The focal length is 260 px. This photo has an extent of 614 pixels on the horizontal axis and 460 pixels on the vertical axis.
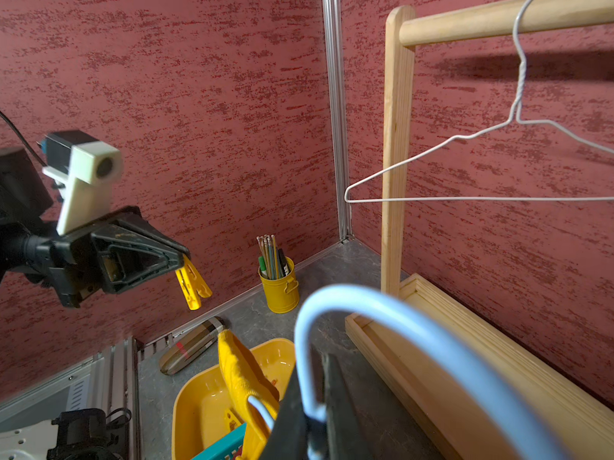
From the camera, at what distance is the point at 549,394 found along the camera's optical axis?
1.494ft

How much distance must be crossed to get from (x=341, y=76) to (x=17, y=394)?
1078mm

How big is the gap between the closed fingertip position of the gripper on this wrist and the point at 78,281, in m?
0.269

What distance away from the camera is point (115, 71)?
1.616 ft

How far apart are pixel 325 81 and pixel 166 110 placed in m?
0.421

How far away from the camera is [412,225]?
0.691 metres

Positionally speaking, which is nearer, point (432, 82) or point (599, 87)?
point (599, 87)

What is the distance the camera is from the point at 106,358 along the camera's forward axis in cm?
67.2

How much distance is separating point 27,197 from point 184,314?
58.4cm

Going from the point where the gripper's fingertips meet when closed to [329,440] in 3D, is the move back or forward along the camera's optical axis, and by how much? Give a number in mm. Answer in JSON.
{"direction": "back", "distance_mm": 32}

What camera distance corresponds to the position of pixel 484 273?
556mm

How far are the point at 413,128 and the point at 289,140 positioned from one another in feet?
1.090

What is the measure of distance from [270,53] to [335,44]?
0.180 meters

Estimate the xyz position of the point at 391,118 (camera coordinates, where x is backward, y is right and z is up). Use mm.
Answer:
(-397, 133, 163)

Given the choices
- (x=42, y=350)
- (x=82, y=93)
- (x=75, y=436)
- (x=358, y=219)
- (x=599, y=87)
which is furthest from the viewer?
(x=358, y=219)

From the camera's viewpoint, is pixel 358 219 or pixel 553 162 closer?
pixel 553 162

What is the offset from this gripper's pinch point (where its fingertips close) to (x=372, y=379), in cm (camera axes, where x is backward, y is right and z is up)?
(-44.0, 13.2, -24.0)

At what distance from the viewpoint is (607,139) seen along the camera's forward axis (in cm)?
32.8

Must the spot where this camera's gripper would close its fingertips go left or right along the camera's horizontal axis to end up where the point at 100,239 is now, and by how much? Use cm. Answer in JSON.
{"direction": "left", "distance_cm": 19.8}

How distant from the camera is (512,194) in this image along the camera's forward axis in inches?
17.75

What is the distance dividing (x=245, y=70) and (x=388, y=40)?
375 mm

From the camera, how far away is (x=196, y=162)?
24.78 inches

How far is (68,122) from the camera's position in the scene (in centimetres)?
48.7

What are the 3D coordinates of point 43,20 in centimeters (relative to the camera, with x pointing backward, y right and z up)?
(-42.5, -43.0, 32.0)

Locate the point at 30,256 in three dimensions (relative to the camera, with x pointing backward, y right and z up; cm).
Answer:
(-26.3, -27.3, -2.4)

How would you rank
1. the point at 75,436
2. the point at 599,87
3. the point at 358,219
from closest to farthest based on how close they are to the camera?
the point at 599,87 < the point at 75,436 < the point at 358,219
